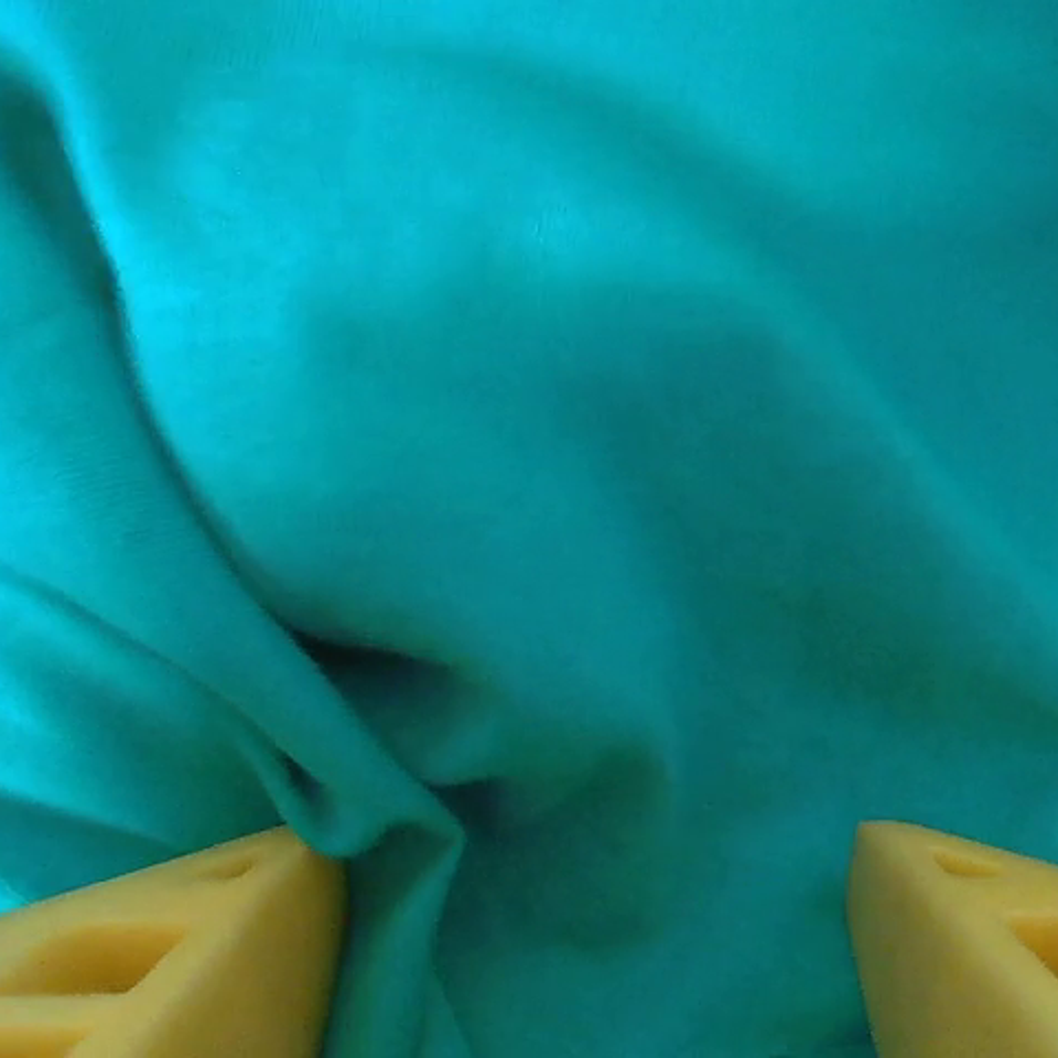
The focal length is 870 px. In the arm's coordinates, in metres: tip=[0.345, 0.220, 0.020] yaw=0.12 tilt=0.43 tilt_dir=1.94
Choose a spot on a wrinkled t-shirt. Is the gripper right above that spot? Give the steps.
Wrinkled t-shirt: at (613, 397)
Going straight down, the gripper lands at: (600, 861)
Gap right in the picture ~ 0.002 m
Gap up in the picture ~ 0.049 m
Picture right, in the arm's axes = (cos(yaw), sin(yaw)) = (cos(0.12), sin(0.12)) = (0.993, 0.120)
Picture up, in the arm's axes = (-sin(yaw), cos(yaw)) = (-0.120, 0.993)
Move = gap right * picture right + gap up * picture up = 0.002 * (0.993, 0.120) + 0.049 * (-0.120, 0.993) = (-0.004, 0.049) m
New position = tip + move = (0.345, 0.220) + (-0.004, 0.049) = (0.341, 0.269) m
Distance to move = sqrt((-0.004)**2 + 0.049**2) = 0.049 m
Lined up (within 0.02 m)? 0.049 >= 0.02, so no
